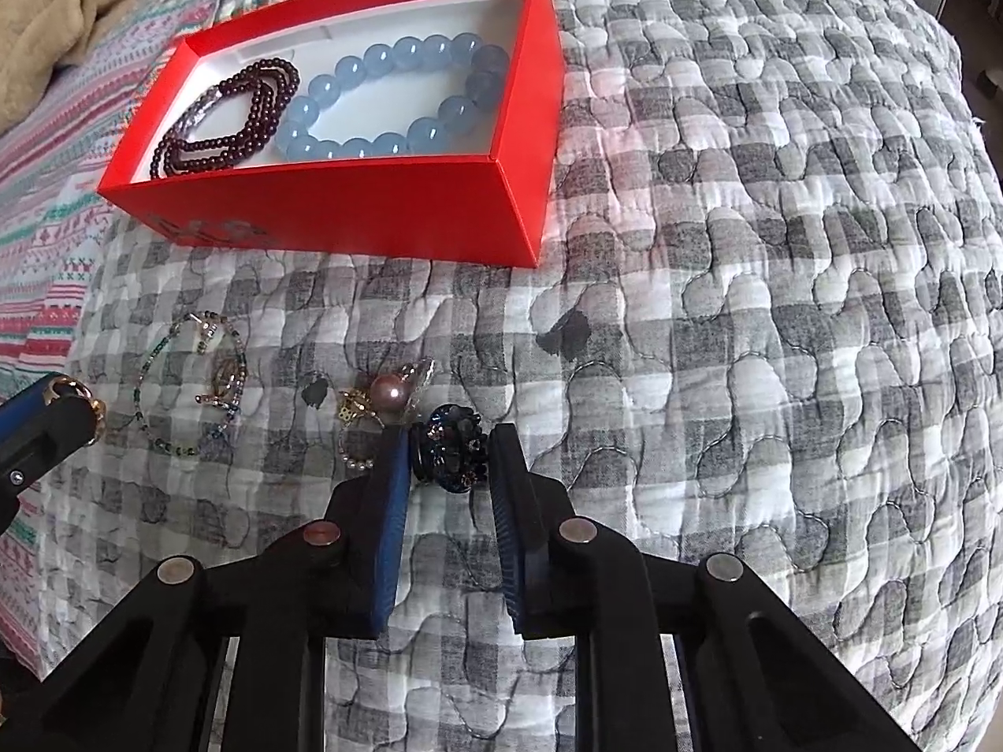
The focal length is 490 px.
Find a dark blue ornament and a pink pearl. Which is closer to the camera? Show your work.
Dark blue ornament: pixel (450, 446), depth ≈ 12.6 cm
Pink pearl: pixel (391, 391), depth ≈ 14.6 cm
Depths: 12.6 < 14.6
Closer to the camera: dark blue ornament
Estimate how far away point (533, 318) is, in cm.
14.8
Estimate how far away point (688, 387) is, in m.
0.13
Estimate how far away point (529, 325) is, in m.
0.15
